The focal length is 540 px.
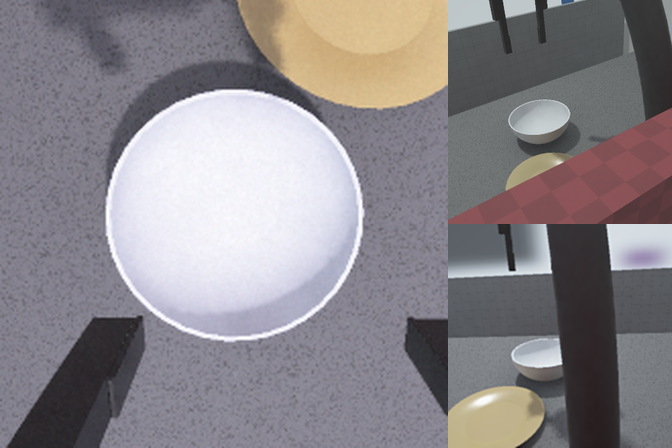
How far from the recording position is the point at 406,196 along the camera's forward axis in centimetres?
39.4

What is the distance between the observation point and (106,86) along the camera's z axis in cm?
38.0

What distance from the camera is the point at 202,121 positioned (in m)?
0.361

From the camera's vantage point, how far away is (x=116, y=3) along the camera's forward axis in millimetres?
367

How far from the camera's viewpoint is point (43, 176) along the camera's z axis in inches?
15.53

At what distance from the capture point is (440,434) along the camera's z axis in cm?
43.9

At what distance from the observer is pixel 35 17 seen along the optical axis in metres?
0.369
